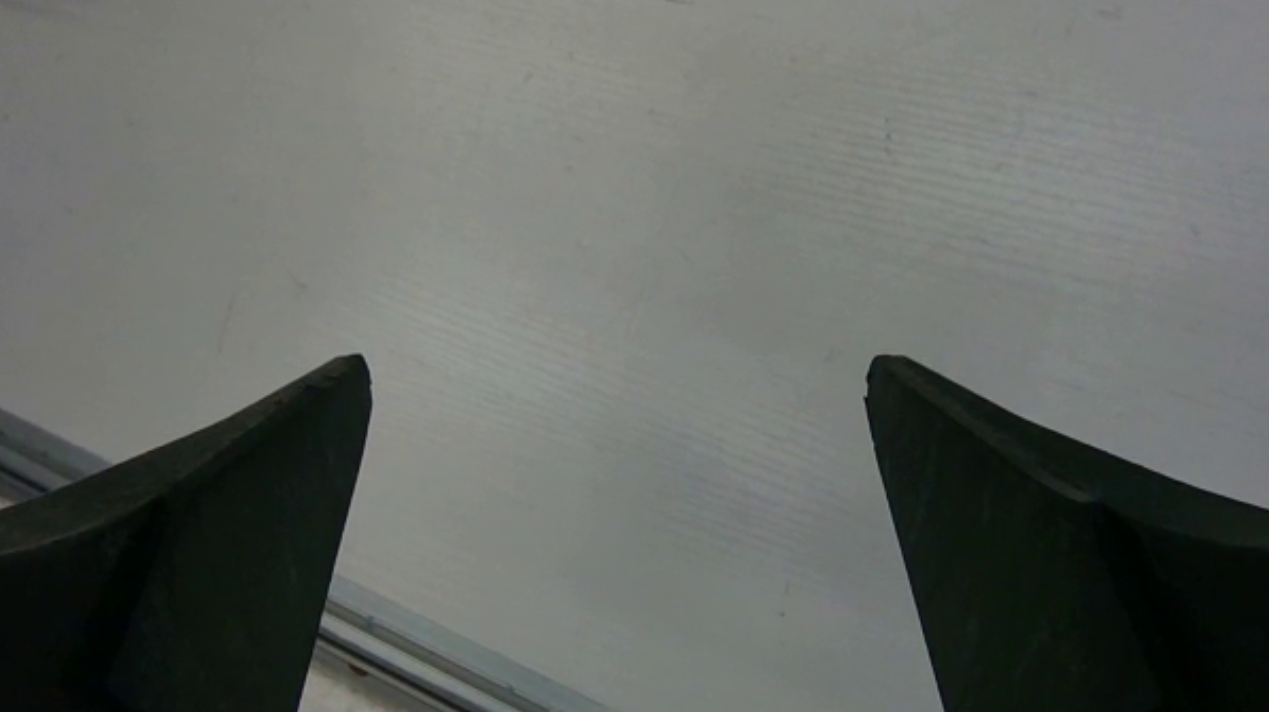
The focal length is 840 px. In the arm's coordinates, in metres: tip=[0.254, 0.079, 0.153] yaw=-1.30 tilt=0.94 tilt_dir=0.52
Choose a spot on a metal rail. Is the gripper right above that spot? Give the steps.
Metal rail: at (424, 668)
Spot straight below the gripper: (766, 336)
Offset right in the image ≈ -0.144 m
Offset up in the image ≈ -0.138 m
Image right, in the arm's axes = (cos(yaw), sin(yaw)) = (cos(-1.30), sin(-1.30)) = (0.267, -0.964)
Image up, in the arm's axes = (-sin(yaw), cos(yaw)) = (0.964, 0.267)
Move = offset right · image right + offset up · image up = -0.144 · (0.267, -0.964) + (-0.138) · (0.964, 0.267) = (-0.171, 0.102) m
Target = tip + move = (0.254, 0.079) + (-0.171, 0.102) = (0.083, 0.181) m
Distance to move = √((-0.171)² + 0.102²) = 0.199 m
Lined up (within 0.02 m)? 0.199 ≥ 0.02, so no
